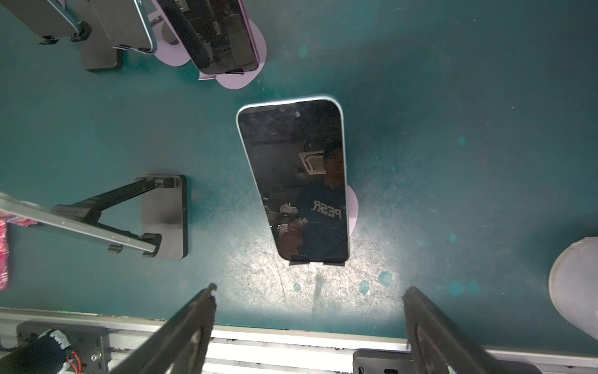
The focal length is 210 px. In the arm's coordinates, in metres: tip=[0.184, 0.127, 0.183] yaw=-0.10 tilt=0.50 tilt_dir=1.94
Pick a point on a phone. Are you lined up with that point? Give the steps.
Phone: at (291, 133)
Where the gripper would land: (332, 239)
Error right in the picture ≈ -0.021 m
Error up in the picture ≈ 0.078 m
Picture right, in the arm's axes = (cos(yaw), sin(yaw)) = (cos(-0.10), sin(-0.10)) = (0.995, -0.100)
Picture up, in the arm's axes = (-sin(yaw), cos(yaw)) = (0.100, 0.995)
Move = error right * picture right + error up * picture up = -0.021 * (0.995, -0.100) + 0.078 * (0.100, 0.995) = (-0.013, 0.080) m
New position = tip + move = (0.184, 0.127) + (-0.013, 0.080) = (0.171, 0.207) m
Length of the move = sqrt((-0.013)^2 + 0.080^2) = 0.081 m
Lined up (within 0.02 m)? 0.081 >= 0.02, so no
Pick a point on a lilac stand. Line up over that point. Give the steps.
Lilac stand: at (231, 81)
Where the gripper would land: (332, 239)
Error right in the picture ≈ -0.145 m
Error up in the picture ≈ 0.170 m
Picture right, in the arm's axes = (cos(yaw), sin(yaw)) = (cos(-0.10), sin(-0.10)) = (0.995, -0.100)
Picture up, in the arm's axes = (-sin(yaw), cos(yaw)) = (0.100, 0.995)
Move = error right * picture right + error up * picture up = -0.145 * (0.995, -0.100) + 0.170 * (0.100, 0.995) = (-0.127, 0.184) m
New position = tip + move = (0.184, 0.127) + (-0.127, 0.184) = (0.057, 0.311) m
Length of the move = sqrt((-0.127)^2 + 0.184^2) = 0.224 m
Lined up before the move (within 0.02 m)? 0.224 >= 0.02, so no
